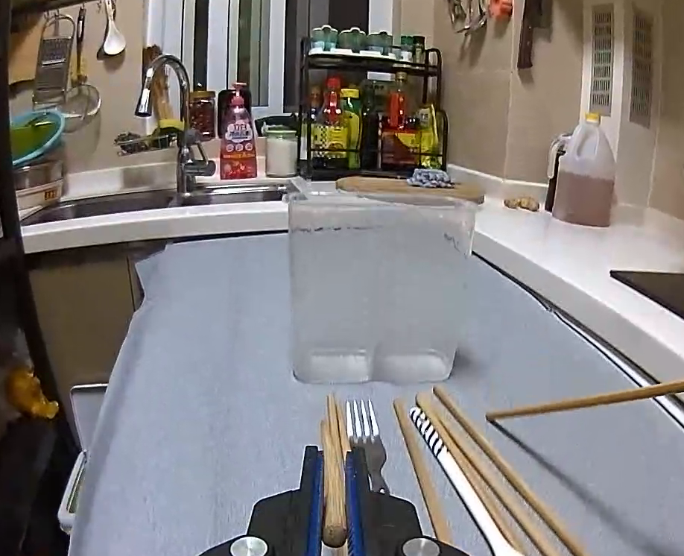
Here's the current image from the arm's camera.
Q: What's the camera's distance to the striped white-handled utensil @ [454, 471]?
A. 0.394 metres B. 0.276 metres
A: B. 0.276 metres
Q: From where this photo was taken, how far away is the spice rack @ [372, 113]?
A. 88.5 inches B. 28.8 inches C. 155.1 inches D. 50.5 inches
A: D. 50.5 inches
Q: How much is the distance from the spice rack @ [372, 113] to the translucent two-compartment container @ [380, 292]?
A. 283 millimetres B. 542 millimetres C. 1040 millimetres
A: C. 1040 millimetres
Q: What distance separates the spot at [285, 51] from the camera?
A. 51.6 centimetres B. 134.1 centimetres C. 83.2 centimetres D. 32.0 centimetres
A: B. 134.1 centimetres
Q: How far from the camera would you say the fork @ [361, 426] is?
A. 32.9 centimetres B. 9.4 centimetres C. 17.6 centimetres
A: A. 32.9 centimetres
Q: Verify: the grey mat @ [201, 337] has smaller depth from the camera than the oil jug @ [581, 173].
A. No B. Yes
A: B. Yes
